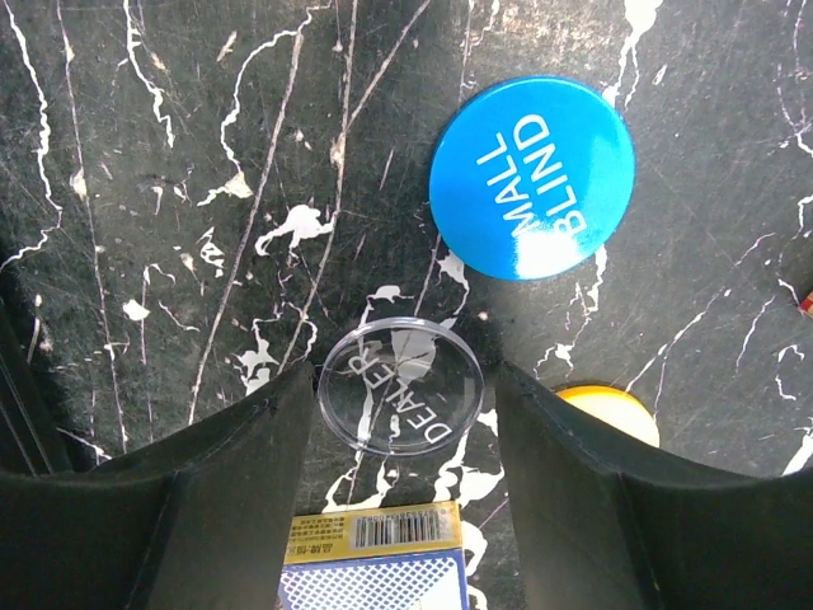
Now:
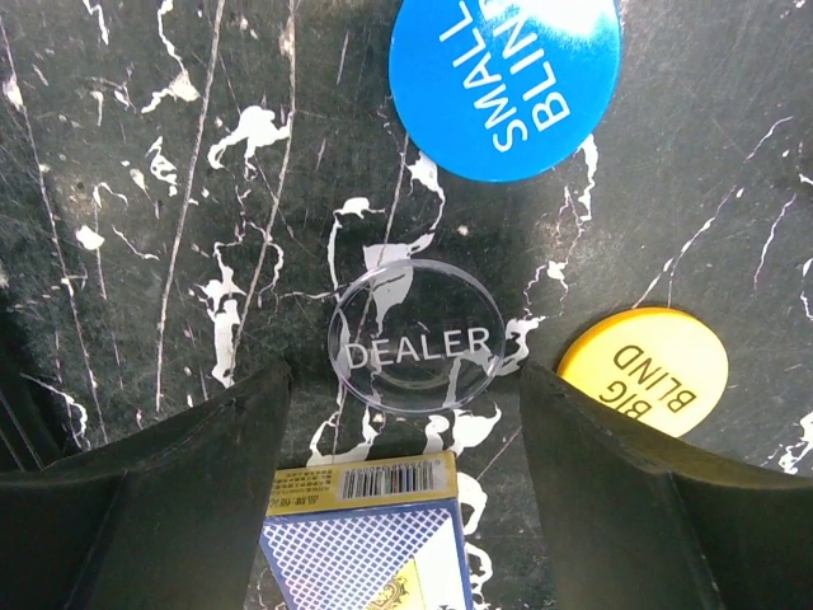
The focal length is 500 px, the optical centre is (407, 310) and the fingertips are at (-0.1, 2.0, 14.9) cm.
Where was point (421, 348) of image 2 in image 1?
[438, 415]
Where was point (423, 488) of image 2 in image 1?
[431, 538]
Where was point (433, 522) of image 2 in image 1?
[439, 570]
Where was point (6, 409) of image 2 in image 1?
[43, 457]
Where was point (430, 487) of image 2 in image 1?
[436, 536]
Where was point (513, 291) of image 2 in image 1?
[524, 368]
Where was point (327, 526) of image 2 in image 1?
[340, 573]
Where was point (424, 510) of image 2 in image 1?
[432, 559]
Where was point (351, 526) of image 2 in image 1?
[363, 573]
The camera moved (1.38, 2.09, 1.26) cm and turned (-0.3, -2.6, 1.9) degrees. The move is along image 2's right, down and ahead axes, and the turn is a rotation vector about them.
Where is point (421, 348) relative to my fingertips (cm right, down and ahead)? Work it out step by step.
In image 1: (438, 415)
Lens distortion: small
Without the rotation = (438, 415) rotated by (0.3, 2.6, -1.9) degrees = (464, 411)
Shift in y = 411 − 348 = 63 px
Pixels from centre = 411 − 310 = 101 px
Depth = (focal length × move down − pixels from centre × move ahead) ÷ shift = (500 × 2.09 − 101 × 1.26) ÷ 63 = (1045 − 127.26) ÷ 63 = 917.74 ÷ 63 = 14.6 cm
Right of the camera = (x − centre x) × depth ÷ focal length = (421 − 407) × 14.6 ÷ 500 = 0.4 cm
Down from the camera = (y − centre y) × depth ÷ focal length = (348 − 310) × 14.6 ÷ 500 = 1.1 cm
Offset = (right, down, depth) − fingertips = (0.4, 1.1, 14.6) − (-0.1, 2.0, 14.9) = (0.5, -0.9, -0.3) cm
Between the fingers? yes
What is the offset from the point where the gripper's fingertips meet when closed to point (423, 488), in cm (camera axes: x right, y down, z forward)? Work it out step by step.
In image 1: (431, 538)
Lens distortion: small
Without the rotation = (431, 538) rotated by (0.3, 2.6, -1.9) degrees = (461, 534)
Shift in y = 534 − 488 = 46 px
Pixels from centre = 534 − 310 = 224 px
Depth = (focal length × move down − pixels from centre × move ahead) ÷ shift = (500 × 2.09 − 224 × 1.26) ÷ 46 = (1045 − 282.24) ÷ 46 = 762.76 ÷ 46 = 16.6 cm
Right of the camera = (x − centre x) × depth ÷ focal length = (423 − 407) × 16.6 ÷ 500 = 0.5 cm
Down from the camera = (y − centre y) × depth ÷ focal length = (488 − 310) × 16.6 ÷ 500 = 5.9 cm
Offset = (right, down, depth) − fingertips = (0.5, 5.9, 16.6) − (-0.1, 2.0, 14.9) = (0.6, 3.9, 1.7) cm
Between the fingers? no
